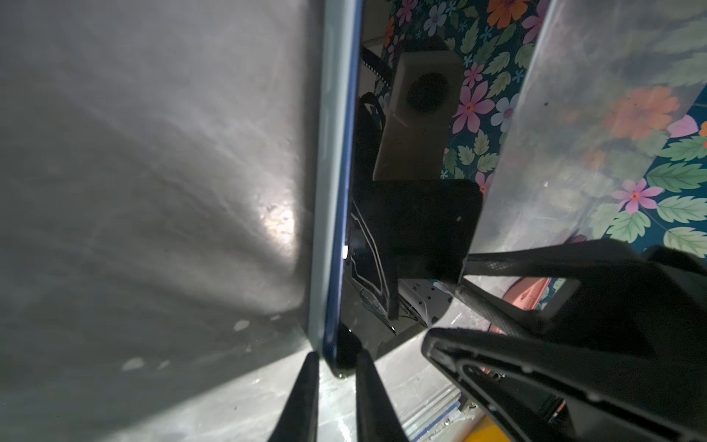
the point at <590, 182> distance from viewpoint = 0.24 m
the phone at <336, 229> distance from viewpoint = 0.08 m
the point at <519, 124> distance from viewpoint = 0.12 m
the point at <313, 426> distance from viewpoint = 0.07 m
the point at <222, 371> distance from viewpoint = 0.08 m
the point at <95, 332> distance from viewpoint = 0.06 m
